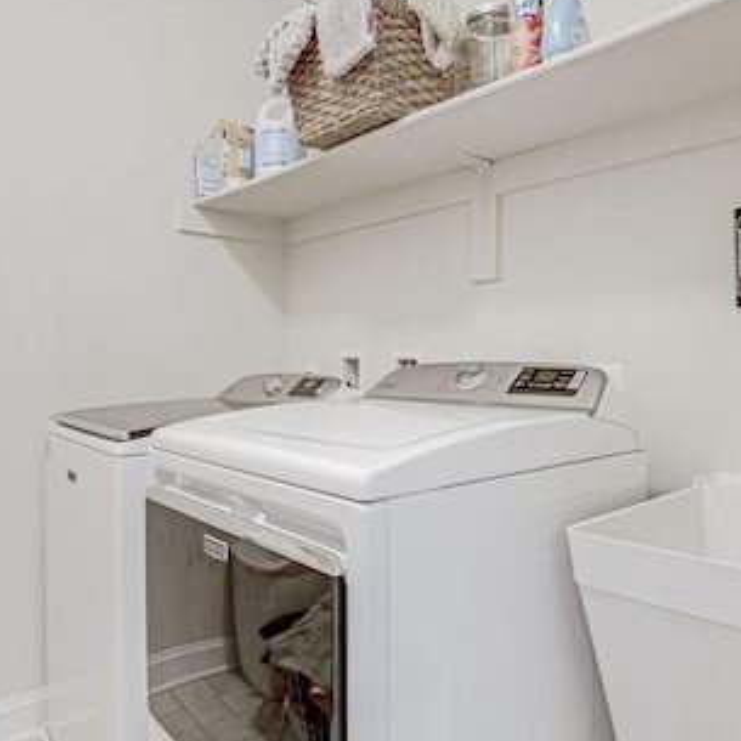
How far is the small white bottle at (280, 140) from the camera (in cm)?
203.9
